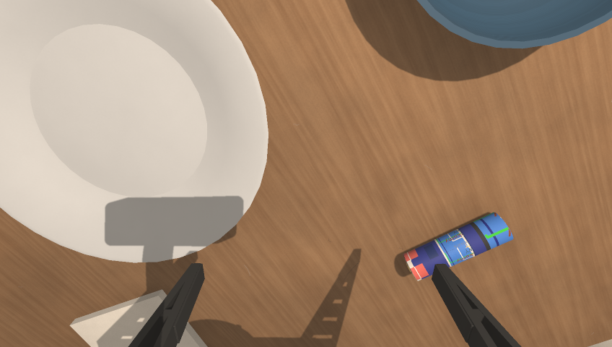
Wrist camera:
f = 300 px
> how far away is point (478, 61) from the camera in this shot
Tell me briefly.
Point (478, 61) has a depth from the camera of 17.7 centimetres.
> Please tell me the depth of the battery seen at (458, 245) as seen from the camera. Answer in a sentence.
The distance from the camera to the battery seen at (458, 245) is 20.7 centimetres.
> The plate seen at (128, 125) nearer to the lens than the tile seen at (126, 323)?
Yes
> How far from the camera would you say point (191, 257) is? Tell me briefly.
The camera's distance to point (191, 257) comes out to 23.7 centimetres.
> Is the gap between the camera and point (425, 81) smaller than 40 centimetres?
Yes
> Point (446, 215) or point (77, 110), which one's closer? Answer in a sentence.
Measured from the camera, the closer of point (77, 110) and point (446, 215) is point (77, 110).
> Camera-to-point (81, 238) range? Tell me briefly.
Point (81, 238) has a depth from the camera of 20.7 centimetres.
